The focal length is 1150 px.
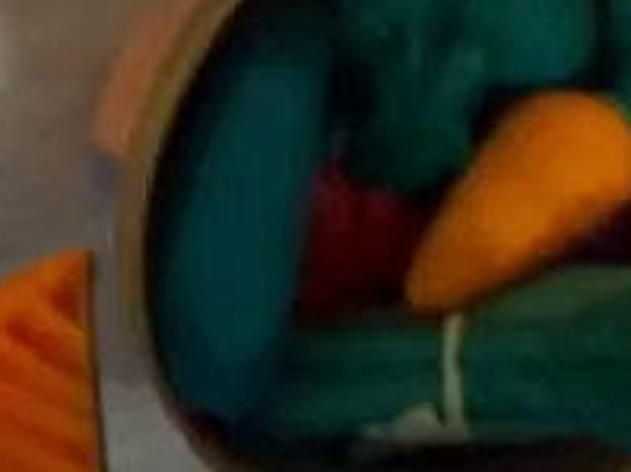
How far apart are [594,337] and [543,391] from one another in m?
0.014

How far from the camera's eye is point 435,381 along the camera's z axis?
231 mm

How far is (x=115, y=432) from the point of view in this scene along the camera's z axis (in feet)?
1.013

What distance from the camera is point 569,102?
25.2cm

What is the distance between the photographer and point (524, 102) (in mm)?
256

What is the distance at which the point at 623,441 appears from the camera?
9.21 inches

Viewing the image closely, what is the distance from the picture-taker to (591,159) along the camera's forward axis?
0.247m

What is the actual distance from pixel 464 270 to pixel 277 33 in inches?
2.42

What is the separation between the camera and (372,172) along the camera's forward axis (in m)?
0.261

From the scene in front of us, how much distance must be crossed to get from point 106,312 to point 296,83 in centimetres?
10.3

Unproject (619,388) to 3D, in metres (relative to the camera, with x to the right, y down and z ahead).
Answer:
(0.056, 0.029, 0.229)

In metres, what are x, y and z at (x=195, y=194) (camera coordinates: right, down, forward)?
(-0.023, -0.008, 0.222)

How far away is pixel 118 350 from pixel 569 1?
13.9 centimetres

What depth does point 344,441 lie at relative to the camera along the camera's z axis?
0.242m

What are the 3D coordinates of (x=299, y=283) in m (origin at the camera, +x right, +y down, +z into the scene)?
(-0.004, 0.010, 0.255)

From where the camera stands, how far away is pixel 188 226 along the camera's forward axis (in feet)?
0.728
